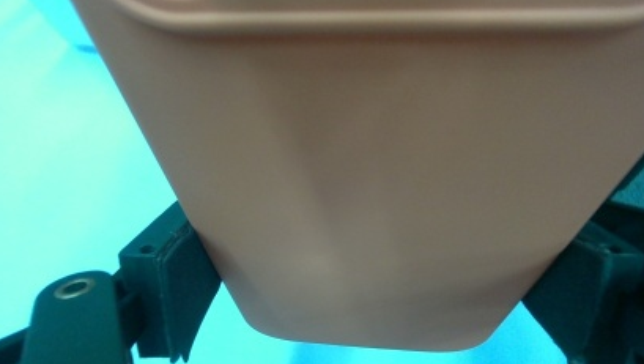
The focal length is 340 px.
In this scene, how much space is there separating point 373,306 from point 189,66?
0.066m

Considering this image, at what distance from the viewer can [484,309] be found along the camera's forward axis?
0.260 feet

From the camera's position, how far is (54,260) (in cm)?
18.7

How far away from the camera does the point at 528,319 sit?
0.506ft

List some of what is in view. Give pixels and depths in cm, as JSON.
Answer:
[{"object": "case", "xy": [369, 166], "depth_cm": 5.1}]

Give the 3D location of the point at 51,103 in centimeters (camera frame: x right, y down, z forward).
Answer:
(-20.1, -5.9, 25.4)

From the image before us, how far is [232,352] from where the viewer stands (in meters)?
0.159

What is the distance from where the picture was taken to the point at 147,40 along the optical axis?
4.1cm

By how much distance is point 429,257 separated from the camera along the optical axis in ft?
0.216

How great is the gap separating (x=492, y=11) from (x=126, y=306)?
0.072 metres

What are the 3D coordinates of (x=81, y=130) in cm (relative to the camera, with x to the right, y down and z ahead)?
(-16.8, -3.6, 23.8)

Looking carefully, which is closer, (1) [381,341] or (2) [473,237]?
(2) [473,237]

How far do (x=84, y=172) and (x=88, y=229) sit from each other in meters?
0.043

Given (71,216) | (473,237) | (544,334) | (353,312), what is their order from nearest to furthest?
(473,237), (353,312), (544,334), (71,216)

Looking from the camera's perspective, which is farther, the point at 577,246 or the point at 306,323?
the point at 306,323

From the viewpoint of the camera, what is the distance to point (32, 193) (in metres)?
0.212

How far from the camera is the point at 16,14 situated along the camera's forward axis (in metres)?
0.318
